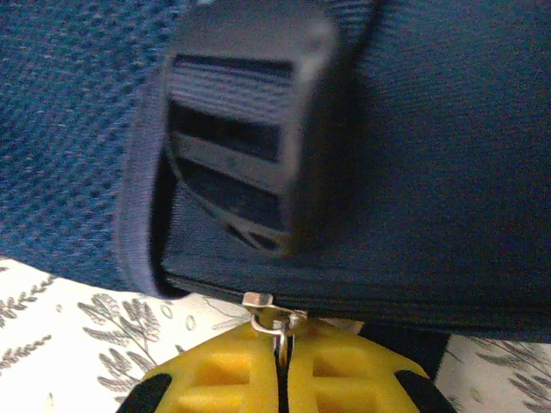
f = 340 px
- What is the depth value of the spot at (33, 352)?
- 113 mm
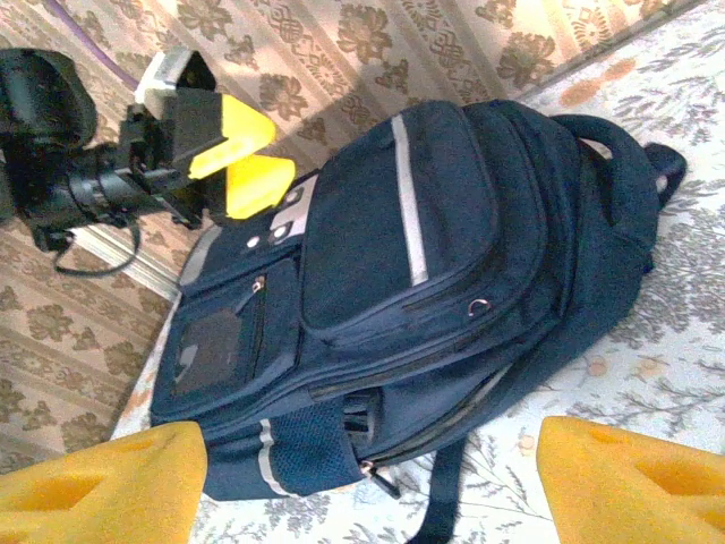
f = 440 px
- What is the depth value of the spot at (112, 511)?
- 62 mm
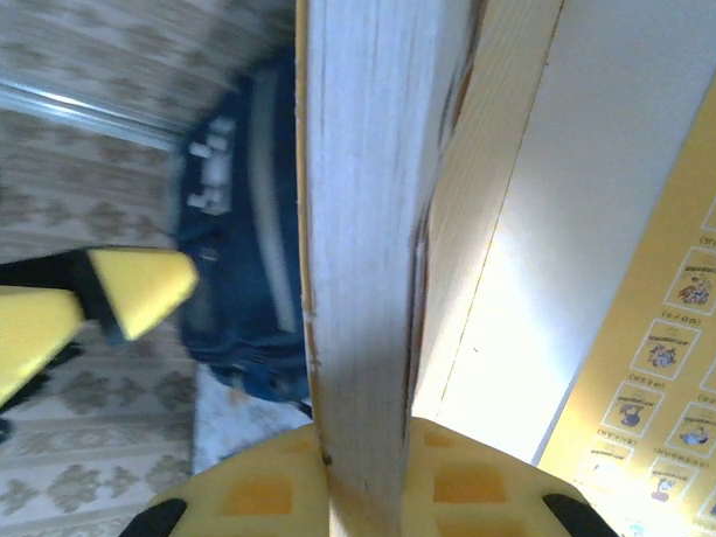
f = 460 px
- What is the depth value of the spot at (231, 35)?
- 612 mm
